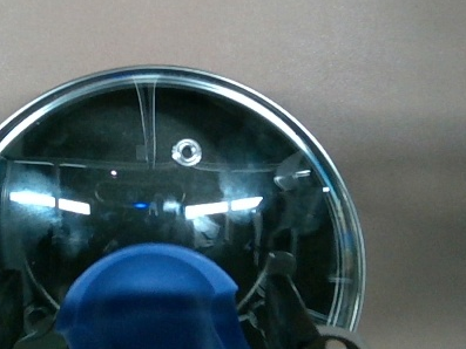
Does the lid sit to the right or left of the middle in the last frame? Left.
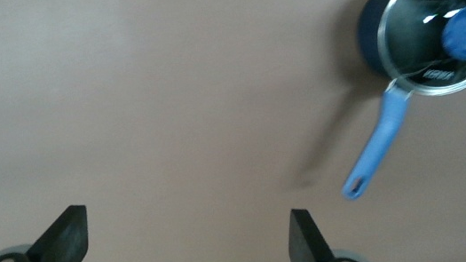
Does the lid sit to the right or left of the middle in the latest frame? Right.
